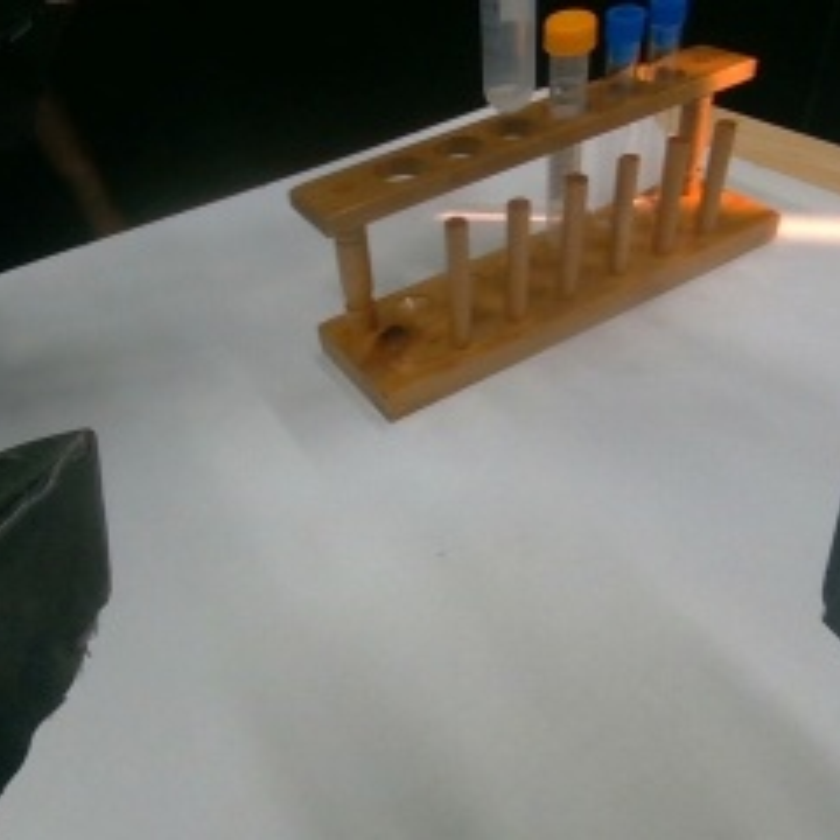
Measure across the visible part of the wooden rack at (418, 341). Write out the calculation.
Physical span ≈ 19.2 cm
Edges: (347, 301), (726, 165)
Apparent span = sqrt((726 - 347)^2 + (301 - 165)^2) = 403 px
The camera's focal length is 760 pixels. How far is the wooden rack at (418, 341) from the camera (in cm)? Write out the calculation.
Depth = focal length * physical span / apparent span = 760 * 19.2 / 403 = 36.2 cm
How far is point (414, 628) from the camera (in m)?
0.250
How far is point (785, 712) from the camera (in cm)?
21.6
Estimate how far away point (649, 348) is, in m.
0.344
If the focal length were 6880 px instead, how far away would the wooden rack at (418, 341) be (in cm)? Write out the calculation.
Depth = focal length * physical span / apparent span = 6880 * 19.2 / 403 = 327.8 cm
